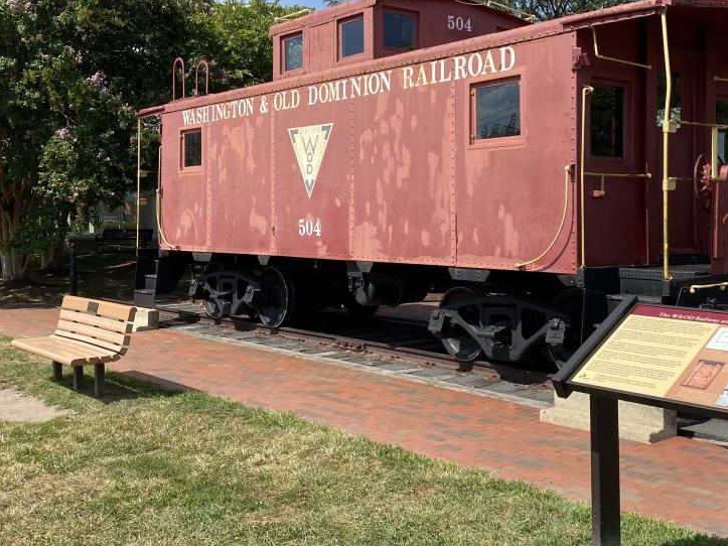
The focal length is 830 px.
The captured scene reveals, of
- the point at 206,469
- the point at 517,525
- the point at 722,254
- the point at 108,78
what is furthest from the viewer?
the point at 108,78

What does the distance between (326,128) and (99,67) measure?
9006 millimetres

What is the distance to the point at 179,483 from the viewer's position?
17.8ft

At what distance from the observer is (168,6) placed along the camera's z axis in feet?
57.6

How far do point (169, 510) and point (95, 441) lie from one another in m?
1.69

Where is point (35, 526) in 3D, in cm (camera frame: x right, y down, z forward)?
(-175, 135, 479)

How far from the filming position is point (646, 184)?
7.74 metres

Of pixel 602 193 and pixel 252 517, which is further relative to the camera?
pixel 602 193

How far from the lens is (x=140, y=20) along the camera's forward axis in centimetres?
1733

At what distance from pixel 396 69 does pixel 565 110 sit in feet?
8.24

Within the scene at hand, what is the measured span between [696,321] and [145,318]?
1056 cm

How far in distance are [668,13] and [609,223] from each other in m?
2.01

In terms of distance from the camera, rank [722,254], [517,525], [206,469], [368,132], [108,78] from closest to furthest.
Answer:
[517,525]
[206,469]
[722,254]
[368,132]
[108,78]

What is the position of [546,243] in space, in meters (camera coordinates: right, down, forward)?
(1.66, -0.27, 7.46)

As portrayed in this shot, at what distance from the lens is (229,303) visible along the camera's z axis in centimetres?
1353

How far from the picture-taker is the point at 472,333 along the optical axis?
28.4ft

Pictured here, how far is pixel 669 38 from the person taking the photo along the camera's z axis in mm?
7781

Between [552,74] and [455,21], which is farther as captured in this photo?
[455,21]

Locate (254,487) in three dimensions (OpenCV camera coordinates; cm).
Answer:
(-66, 130, 532)

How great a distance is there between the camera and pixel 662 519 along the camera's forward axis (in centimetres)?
456

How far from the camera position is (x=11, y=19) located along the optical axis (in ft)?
52.5

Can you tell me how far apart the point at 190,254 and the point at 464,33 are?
20.0 ft

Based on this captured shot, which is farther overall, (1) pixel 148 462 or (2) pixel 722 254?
(2) pixel 722 254
